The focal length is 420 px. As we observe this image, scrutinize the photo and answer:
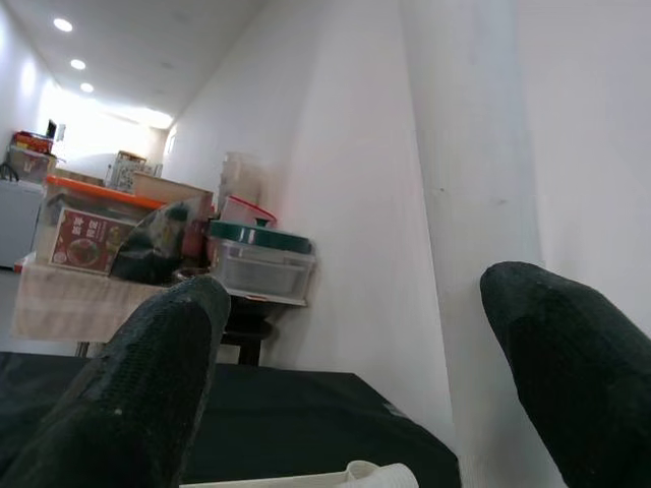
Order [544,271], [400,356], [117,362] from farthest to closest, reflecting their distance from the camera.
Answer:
[400,356] → [544,271] → [117,362]

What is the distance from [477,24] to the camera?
10.8 centimetres

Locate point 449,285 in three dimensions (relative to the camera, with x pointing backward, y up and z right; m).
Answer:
(-0.113, -0.011, 0.032)

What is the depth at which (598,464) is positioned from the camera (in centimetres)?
6.3

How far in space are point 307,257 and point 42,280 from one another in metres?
0.695

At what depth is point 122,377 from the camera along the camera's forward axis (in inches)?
2.40

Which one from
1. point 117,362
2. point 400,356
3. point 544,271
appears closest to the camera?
point 117,362

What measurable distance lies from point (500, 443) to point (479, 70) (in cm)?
9.7

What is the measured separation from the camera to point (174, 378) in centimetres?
6.8

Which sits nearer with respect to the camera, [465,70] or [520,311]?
[520,311]

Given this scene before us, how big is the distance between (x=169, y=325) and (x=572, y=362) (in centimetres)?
6.8

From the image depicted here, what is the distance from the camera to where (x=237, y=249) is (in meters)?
1.067

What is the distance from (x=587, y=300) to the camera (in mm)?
72

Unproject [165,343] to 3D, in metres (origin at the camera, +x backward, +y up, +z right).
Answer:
(-0.070, -0.017, -0.028)

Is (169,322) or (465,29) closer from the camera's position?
(169,322)

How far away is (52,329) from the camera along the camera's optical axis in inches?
43.62

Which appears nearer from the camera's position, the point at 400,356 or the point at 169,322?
the point at 169,322

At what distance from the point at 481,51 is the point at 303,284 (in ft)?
3.496

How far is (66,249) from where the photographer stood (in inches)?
43.98

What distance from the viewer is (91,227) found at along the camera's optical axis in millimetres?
1131

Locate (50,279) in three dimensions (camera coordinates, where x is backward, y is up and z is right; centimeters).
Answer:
(-108.5, -9.2, -73.6)

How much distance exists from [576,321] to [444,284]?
0.046m
